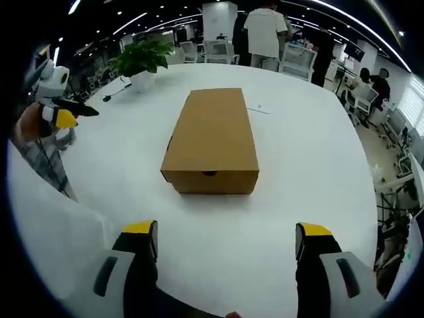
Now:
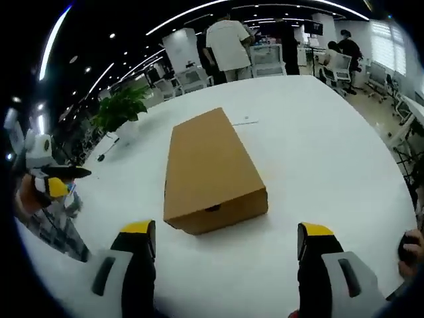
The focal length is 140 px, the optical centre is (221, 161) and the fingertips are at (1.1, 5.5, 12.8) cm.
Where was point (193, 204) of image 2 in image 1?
[192, 164]
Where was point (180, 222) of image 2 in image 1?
[173, 177]
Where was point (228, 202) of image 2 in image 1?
[224, 172]
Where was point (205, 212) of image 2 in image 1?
[201, 175]
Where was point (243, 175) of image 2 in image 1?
[242, 154]
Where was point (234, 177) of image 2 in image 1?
[235, 153]
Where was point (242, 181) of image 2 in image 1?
[239, 159]
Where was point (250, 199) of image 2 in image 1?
[241, 177]
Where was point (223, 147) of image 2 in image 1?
[233, 124]
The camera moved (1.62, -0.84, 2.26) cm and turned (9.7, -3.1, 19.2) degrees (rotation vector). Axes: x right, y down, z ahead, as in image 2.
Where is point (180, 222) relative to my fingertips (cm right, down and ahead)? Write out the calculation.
Same point in image 1: (173, 177)
Lens distortion: too large to triangulate
Estimated depth ≈ 19.2 cm
Right of the camera ≈ -6.2 cm
Down from the camera ≈ 9.4 cm
Offset = (right, down, depth) - fingertips = (-6.2, 9.4, 19.2) - (1.1, 5.5, 12.8) = (-7.3, 3.9, 6.4) cm
Between the fingers? no
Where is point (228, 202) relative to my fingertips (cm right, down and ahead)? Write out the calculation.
Same point in image 1: (224, 172)
Lens distortion: small
Without the rotation = (224, 172) rotated by (-9.7, 3.1, -19.2) degrees = (239, 193)
Disparity in x = 239 - 228 = 11 px
Pixels from centre = 239 - 221 = 18 px
Depth = (focal length × move right - pixels from centre × move ahead) / disparity = (140 × 1.62 - 18 × 2.26) / 11 = (226.8 - 40.68) / 11 = 186.12 / 11 = 16.9 cm
Right of the camera ≈ 0.9 cm
Down from the camera ≈ 5.1 cm
Offset = (right, down, depth) - fingertips = (0.9, 5.1, 16.9) - (1.1, 5.5, 12.8) = (-0.2, -0.4, 4.1) cm
Between the fingers? no
